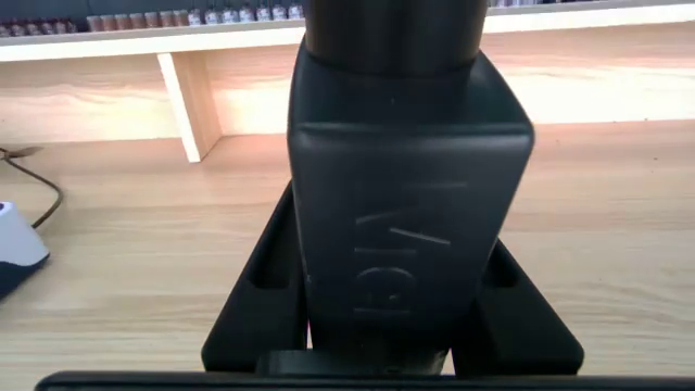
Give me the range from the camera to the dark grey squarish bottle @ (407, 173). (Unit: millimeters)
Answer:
Estimated at 52 millimeters.
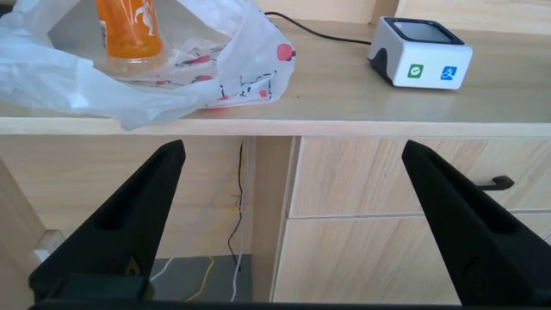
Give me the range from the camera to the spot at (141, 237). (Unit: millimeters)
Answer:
Estimated at 87 millimeters.
